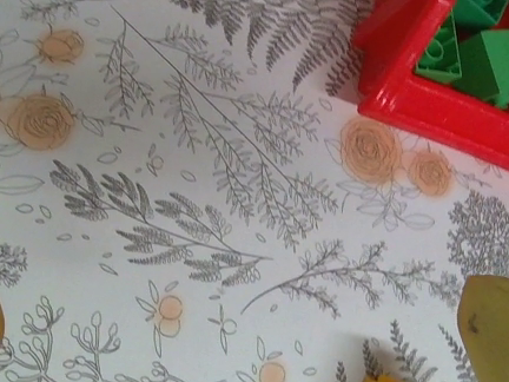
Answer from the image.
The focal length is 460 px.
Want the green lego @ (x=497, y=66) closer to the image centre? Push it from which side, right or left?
Right.
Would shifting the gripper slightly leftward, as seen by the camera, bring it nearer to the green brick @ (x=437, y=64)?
No.
